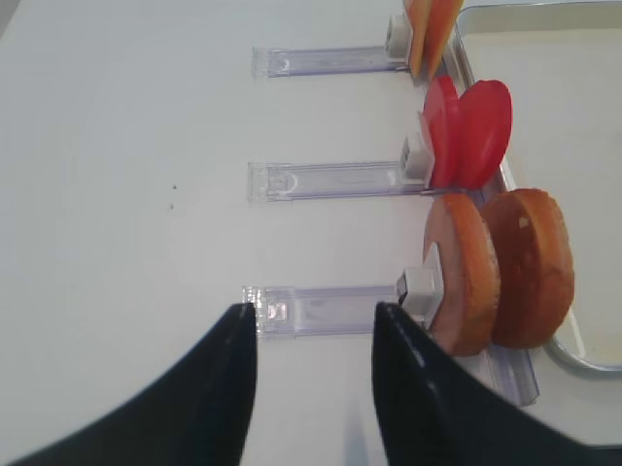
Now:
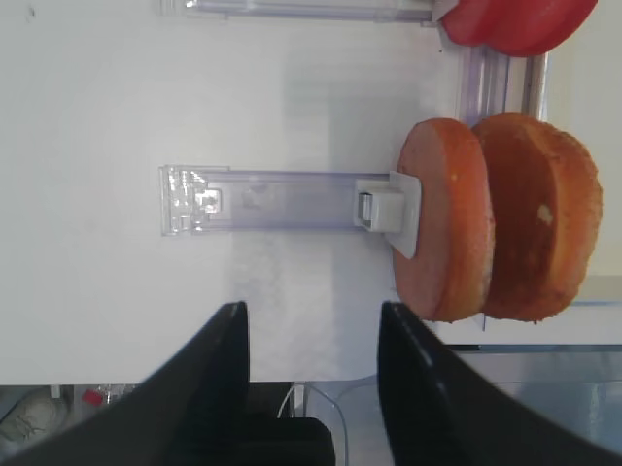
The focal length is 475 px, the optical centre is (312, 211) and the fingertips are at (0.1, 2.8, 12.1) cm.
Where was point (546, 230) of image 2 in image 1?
[527, 229]
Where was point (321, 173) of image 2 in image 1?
[364, 287]
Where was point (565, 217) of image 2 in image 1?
[535, 214]
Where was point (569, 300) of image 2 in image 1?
[569, 280]
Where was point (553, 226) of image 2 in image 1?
[530, 223]
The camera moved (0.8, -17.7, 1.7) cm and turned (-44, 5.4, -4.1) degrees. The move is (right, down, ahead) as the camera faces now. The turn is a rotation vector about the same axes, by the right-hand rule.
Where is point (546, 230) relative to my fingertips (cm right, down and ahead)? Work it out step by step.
Same point in image 1: (527, 229)
Lens distortion: small
Without the rotation = (527, 229) rotated by (44, -5.4, 4.1) degrees = (544, -182)
Disparity in y = -182 - 230 = -412 px
Pixels from centre = -182 - 211 = -393 px
Depth = (focal length * move down - pixels from centre * move ahead) / disparity = (475 * (-17.7) - (-393) * 1.7) / (-412) = (-8407.5 - (-668.1)) / (-412) = -7739.4 / (-412) = 18.8 cm
Right of the camera = (x - centre x) * depth / focal length = (546 - 312) * 18.8 / 475 = 9.3 cm
Down from the camera = (y - centre y) * depth / focal length = (230 - 211) * 18.8 / 475 = 0.8 cm
Offset = (right, down, depth) - fingertips = (9.3, 0.8, 18.8) - (0.1, 2.8, 12.1) = (9.2, -2.0, 6.7) cm
If I closed now, would that point be between the fingertips? no
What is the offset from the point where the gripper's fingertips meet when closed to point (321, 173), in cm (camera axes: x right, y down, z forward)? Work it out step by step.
Same point in image 1: (364, 287)
Lens distortion: small
Without the rotation = (364, 287) rotated by (44, -5.4, 4.1) degrees = (331, -117)
Disparity in y = -117 - 173 = -290 px
Pixels from centre = -117 - 211 = -328 px
Depth = (focal length * move down - pixels from centre * move ahead) / disparity = (475 * (-17.7) - (-328) * 1.7) / (-290) = (-8407.5 - (-557.6)) / (-290) = -7849.9 / (-290) = 27.1 cm
Right of the camera = (x - centre x) * depth / focal length = (321 - 312) * 27.1 / 475 = 0.5 cm
Down from the camera = (y - centre y) * depth / focal length = (173 - 211) * 27.1 / 475 = -2.2 cm
Offset = (right, down, depth) - fingertips = (0.5, -2.2, 27.1) - (0.1, 2.8, 12.1) = (0.4, -5.0, 15.0) cm
If I closed now, would that point be between the fingertips? no
